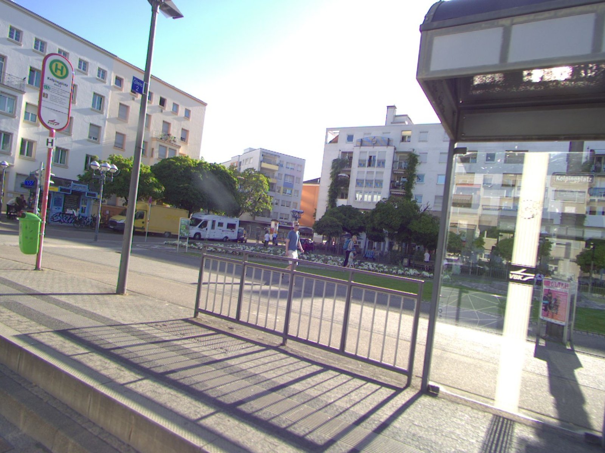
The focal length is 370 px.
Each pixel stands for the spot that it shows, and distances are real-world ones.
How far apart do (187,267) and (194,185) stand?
27.2 m

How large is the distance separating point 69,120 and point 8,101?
3495cm

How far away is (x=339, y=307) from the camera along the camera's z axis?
8.45 m

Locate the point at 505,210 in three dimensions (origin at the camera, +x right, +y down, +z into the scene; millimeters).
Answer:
(27823, -2183, 51678)

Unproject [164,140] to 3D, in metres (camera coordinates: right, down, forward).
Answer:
(-17.86, -10.61, 48.22)

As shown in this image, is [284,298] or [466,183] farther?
[466,183]

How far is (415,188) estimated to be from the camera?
52.0 meters

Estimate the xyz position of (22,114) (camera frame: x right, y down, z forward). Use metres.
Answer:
(-25.79, -9.95, 34.26)

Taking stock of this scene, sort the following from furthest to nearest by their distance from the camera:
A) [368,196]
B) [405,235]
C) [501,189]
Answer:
[368,196], [501,189], [405,235]

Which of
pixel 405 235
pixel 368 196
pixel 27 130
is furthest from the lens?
pixel 368 196

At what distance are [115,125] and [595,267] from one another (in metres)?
56.9

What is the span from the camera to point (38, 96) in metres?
6.80

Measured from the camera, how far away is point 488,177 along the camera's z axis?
47624 millimetres

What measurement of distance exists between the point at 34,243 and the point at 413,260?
96.2ft

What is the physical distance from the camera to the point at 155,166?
133 feet

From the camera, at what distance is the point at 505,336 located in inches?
310

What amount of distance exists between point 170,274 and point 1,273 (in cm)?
437

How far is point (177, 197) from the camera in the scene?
121ft

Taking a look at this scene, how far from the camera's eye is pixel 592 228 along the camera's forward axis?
138 ft

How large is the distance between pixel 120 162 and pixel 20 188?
26.7ft

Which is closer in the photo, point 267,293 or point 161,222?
point 267,293

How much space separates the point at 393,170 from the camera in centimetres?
5330

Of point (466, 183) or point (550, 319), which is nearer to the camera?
point (550, 319)
